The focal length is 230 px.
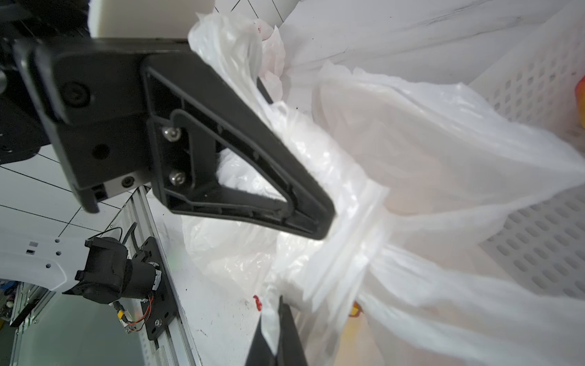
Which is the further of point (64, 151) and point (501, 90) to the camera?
point (501, 90)

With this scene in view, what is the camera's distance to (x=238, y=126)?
0.079 metres

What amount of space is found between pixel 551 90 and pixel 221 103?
30.5 cm

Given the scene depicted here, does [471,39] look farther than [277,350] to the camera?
Yes

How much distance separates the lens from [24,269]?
28.6 cm

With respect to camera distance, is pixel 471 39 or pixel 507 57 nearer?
pixel 507 57

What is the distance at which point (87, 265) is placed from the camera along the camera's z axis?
1.080 ft

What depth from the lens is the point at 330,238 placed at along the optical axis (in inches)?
3.29

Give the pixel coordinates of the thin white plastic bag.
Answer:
(439, 165)

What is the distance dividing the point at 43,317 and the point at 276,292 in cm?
91.3

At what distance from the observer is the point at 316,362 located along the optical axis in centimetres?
8.4

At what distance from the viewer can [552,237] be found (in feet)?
0.756

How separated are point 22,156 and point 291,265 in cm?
21.7

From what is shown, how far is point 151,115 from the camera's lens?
0.089 m

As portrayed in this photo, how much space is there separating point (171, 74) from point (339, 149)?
63 mm

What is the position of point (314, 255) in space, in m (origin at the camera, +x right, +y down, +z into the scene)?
(0.007, 0.025, 0.086)

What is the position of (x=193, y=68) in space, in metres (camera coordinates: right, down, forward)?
(-0.036, -0.039, 0.083)

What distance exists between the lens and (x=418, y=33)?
403mm
